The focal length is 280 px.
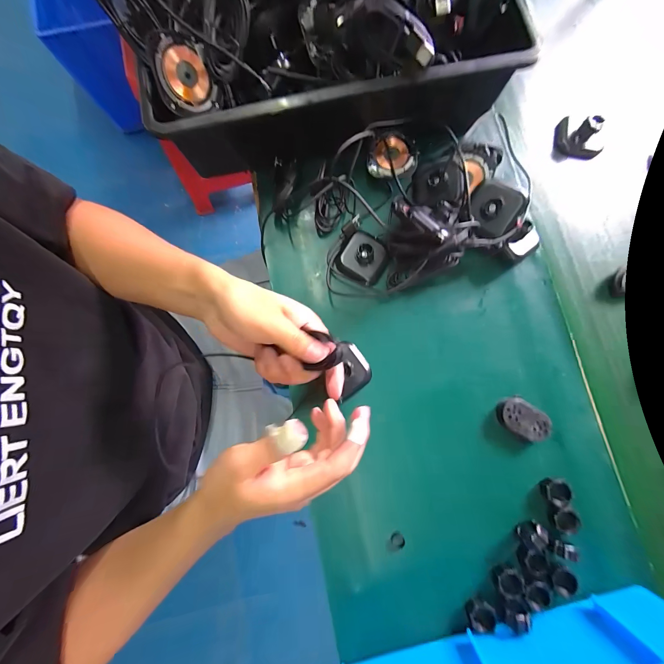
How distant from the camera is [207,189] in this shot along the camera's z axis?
3.606 feet

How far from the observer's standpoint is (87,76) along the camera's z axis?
3.318ft

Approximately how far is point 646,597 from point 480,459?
0.19 m

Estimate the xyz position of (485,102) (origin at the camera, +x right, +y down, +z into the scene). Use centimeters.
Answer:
(16.8, -25.1, 30.9)

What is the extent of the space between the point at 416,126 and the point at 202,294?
0.988 feet

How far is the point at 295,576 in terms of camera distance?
2.913 ft

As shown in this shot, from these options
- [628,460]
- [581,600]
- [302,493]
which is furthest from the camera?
[628,460]

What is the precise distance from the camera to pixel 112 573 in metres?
0.24

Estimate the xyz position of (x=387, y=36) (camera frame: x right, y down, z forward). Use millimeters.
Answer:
(52, -278, 266)

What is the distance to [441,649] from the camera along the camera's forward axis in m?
0.28

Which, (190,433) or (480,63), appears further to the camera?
(190,433)

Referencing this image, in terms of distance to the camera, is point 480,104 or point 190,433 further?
point 190,433

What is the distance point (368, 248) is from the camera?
0.34 m

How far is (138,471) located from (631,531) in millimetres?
536

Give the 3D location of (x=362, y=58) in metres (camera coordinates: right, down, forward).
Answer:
(0.031, -0.277, 0.287)

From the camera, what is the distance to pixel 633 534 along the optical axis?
301 mm

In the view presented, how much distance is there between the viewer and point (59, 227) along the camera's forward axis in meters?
0.27

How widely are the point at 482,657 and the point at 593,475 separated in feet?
0.69

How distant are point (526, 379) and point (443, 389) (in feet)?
0.30

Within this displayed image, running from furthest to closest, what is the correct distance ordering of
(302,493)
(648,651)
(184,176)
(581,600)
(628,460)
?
1. (184,176)
2. (628,460)
3. (581,600)
4. (648,651)
5. (302,493)

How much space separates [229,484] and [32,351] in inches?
7.60

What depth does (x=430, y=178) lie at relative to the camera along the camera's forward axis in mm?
324

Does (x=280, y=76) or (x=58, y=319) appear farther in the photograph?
(x=280, y=76)
